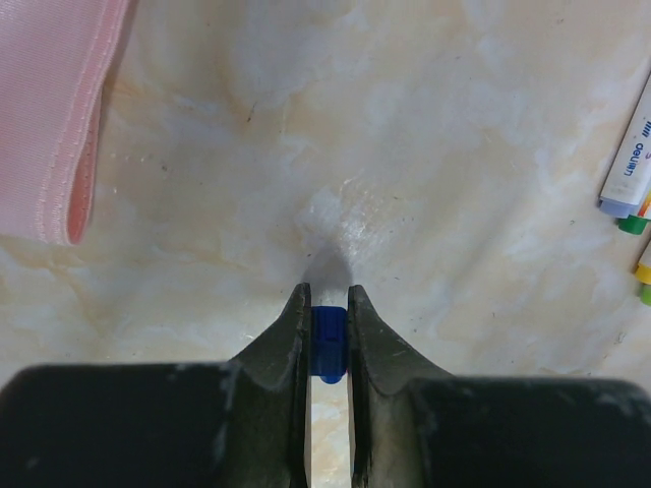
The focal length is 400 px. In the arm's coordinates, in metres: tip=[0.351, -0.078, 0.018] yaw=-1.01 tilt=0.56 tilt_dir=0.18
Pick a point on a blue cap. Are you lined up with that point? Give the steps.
Blue cap: at (328, 341)
Spot straight below the gripper: (329, 288)
Gap right in the image ≈ -0.008 m
Gap up in the image ≈ -0.002 m
Image right, in the arm's axes = (cos(yaw), sin(yaw)) = (cos(-1.01), sin(-1.01)) = (0.532, -0.847)
Image up, in the arm's axes = (-sin(yaw), cos(yaw)) = (0.847, 0.532)
Move = gap right × image right + gap up × image up = -0.008 × (0.532, -0.847) + (-0.002) × (0.847, 0.532) = (-0.006, 0.006) m
Goal = tip + move = (0.351, -0.078) + (-0.006, 0.006) = (0.345, -0.072) m
Length of the move = √((-0.006)² + 0.006²) = 0.008 m
Lined up (within 0.02 m)? 0.008 < 0.02, so yes
